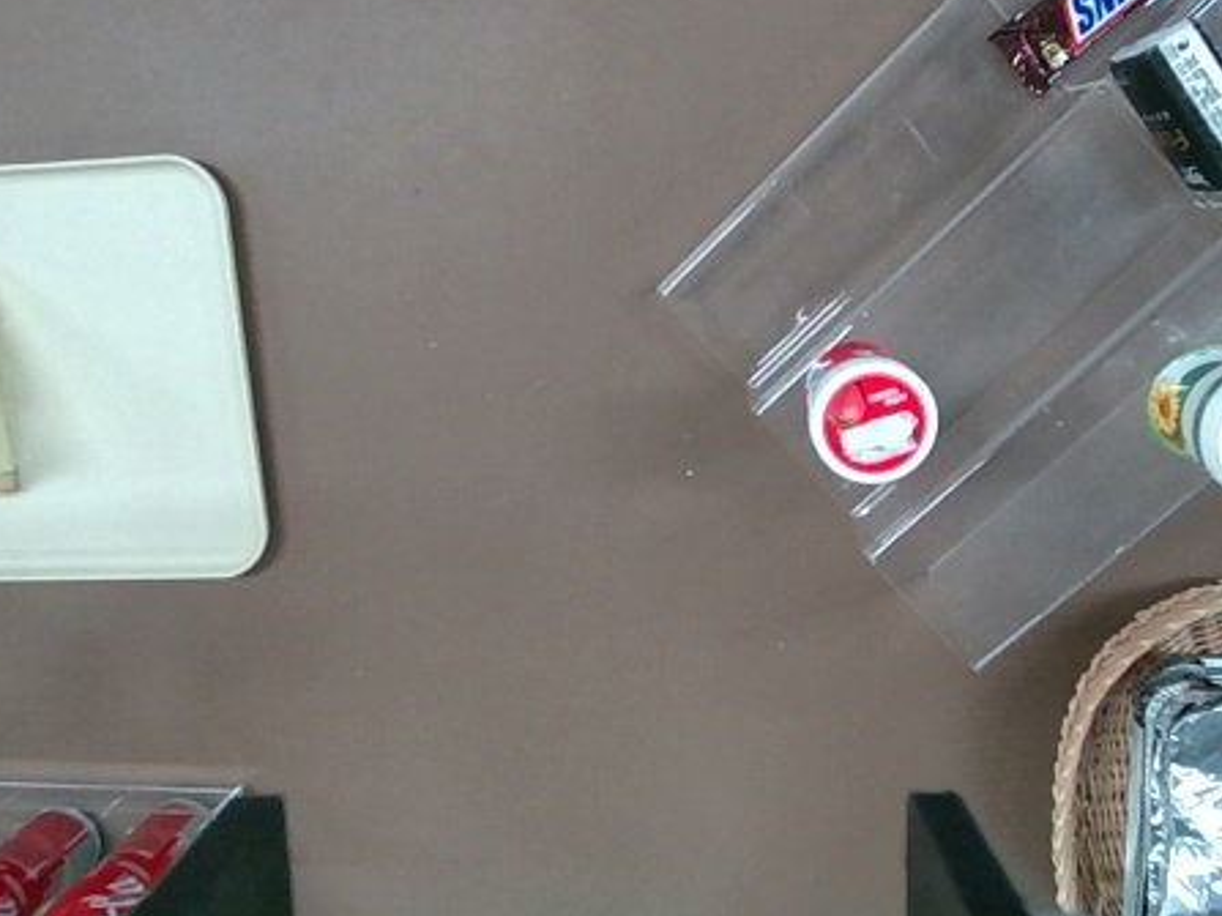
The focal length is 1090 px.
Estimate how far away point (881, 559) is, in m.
0.62
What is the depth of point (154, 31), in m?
0.59
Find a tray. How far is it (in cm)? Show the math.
Location: (105, 252)
Endpoints: (18, 167), (25, 577)
Span in the image = √((25 - 18)² + (577 - 167)²) = 410 px
Actual span ≈ 24.6 cm
Depth = focal length · actual span / span in the image = 1090 · 24.6 / 410 = 65.4 cm
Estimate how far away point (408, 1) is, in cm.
57.6
